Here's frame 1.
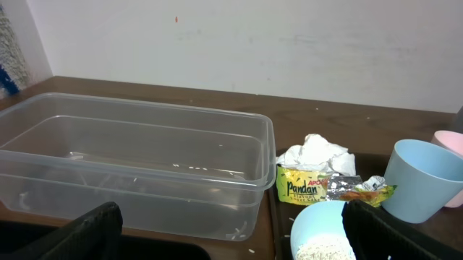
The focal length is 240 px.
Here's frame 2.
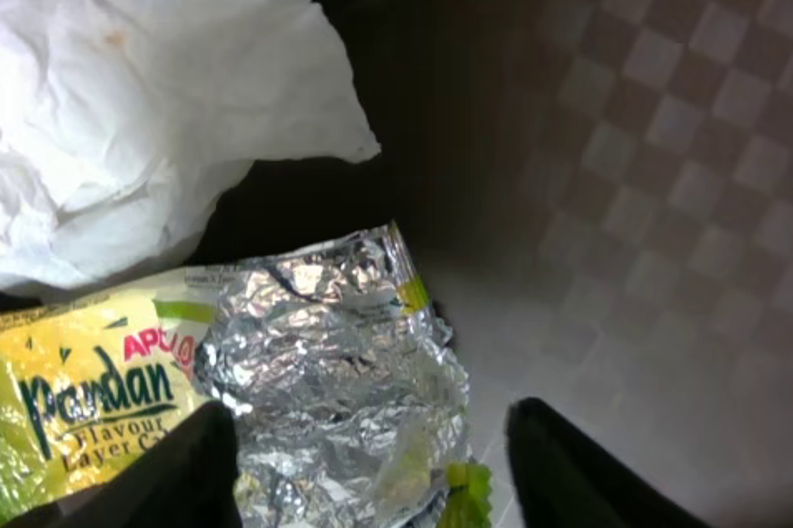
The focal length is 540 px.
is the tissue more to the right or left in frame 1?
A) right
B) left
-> A) right
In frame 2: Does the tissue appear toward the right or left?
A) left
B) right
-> A) left
